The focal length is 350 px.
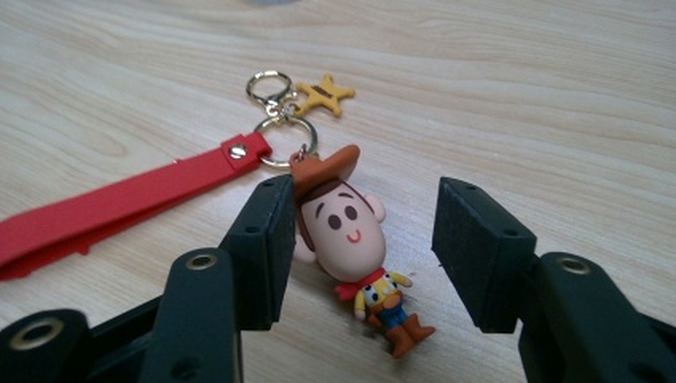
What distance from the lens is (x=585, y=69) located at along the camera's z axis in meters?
0.19

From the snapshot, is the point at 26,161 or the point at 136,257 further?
the point at 26,161

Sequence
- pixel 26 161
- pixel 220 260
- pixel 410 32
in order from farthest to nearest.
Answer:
pixel 410 32
pixel 26 161
pixel 220 260

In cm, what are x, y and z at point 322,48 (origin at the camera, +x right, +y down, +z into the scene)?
(-0.8, -8.1, 19.6)

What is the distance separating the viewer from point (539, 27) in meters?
0.21

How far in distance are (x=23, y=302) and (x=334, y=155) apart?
0.390 ft

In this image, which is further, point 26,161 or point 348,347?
point 26,161

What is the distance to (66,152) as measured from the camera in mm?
155

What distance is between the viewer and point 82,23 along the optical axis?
20.5 cm

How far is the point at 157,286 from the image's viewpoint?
0.12 metres

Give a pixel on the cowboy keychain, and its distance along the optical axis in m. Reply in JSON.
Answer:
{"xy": [348, 232], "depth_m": 0.111}

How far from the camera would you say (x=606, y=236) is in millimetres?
137

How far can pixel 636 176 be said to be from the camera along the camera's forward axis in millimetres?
153

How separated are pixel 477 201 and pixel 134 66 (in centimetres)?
18.9

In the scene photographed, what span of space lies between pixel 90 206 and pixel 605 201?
206 mm

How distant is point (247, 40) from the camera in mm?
199

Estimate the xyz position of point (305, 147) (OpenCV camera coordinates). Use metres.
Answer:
(-0.014, -0.019, 0.148)
